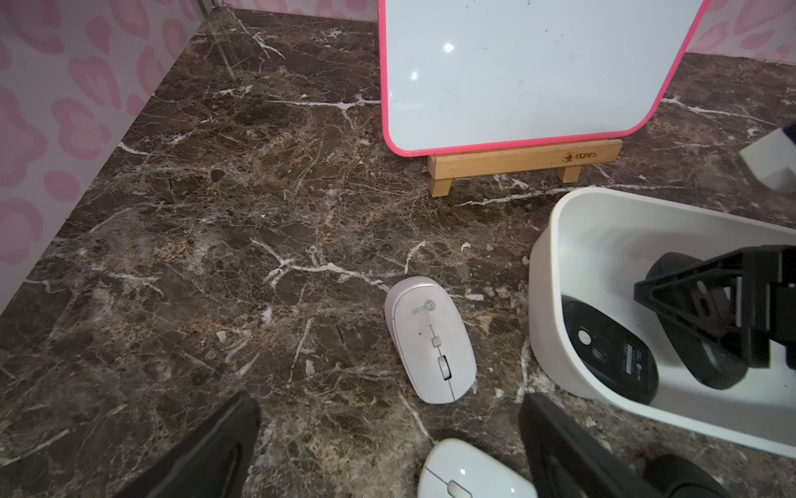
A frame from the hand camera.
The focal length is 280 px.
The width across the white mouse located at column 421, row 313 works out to 57 millimeters.
